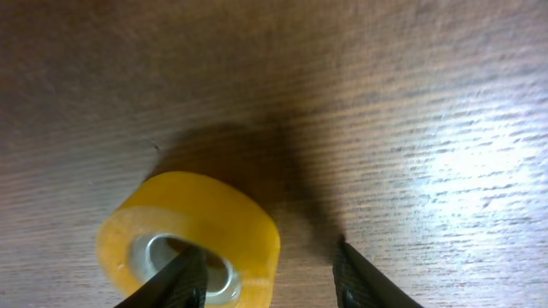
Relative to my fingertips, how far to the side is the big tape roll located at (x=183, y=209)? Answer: Left: 1.0 inches
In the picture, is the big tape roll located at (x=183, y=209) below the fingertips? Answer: No
